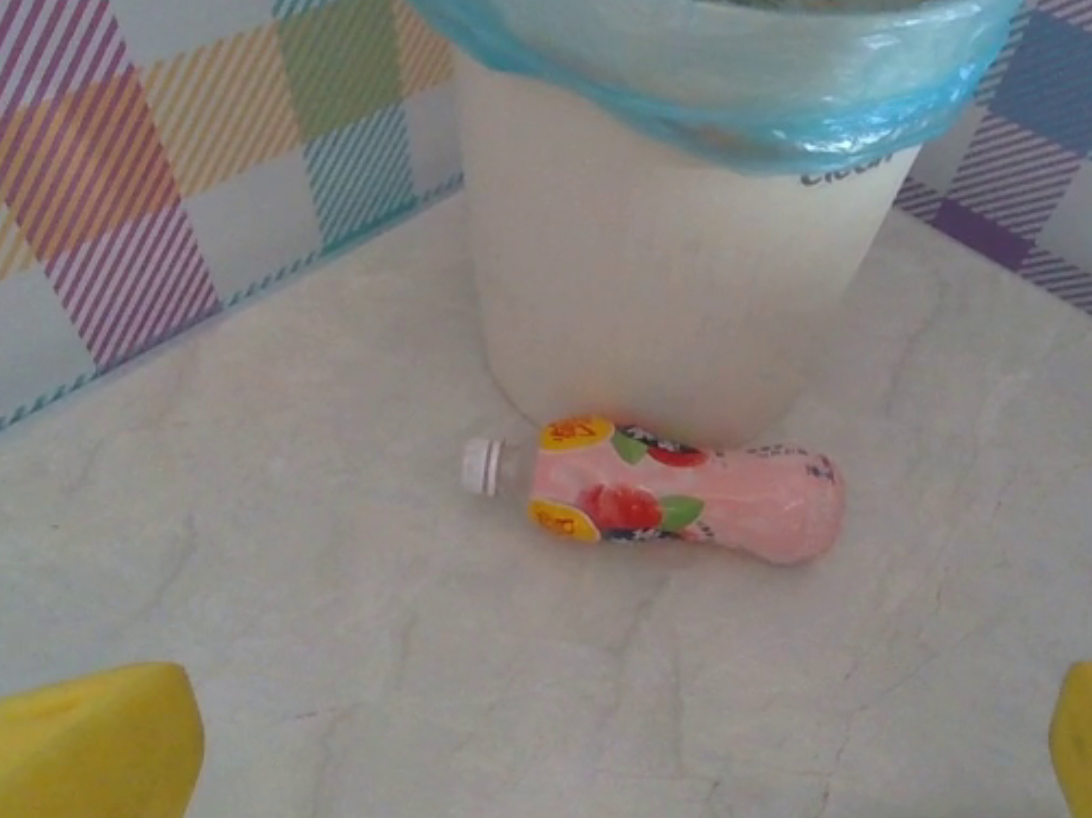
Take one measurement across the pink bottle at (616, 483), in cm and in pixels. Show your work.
Actual span ≈ 20.4 cm
Edges: (466, 460), (841, 518)
Apparent span = √((841 − 466)² + (518 − 460)²) = 379 px
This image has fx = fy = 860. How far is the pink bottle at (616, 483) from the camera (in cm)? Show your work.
Distance = focal length × actual span ÷ apparent span = 860 × 20.4 ÷ 379 = 46.3 cm
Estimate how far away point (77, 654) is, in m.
0.42
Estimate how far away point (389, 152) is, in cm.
64.0
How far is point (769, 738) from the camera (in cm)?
42.7
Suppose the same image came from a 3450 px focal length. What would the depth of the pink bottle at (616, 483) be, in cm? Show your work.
Distance = focal length × actual span ÷ apparent span = 3450 × 20.4 ÷ 379 = 185.7 cm
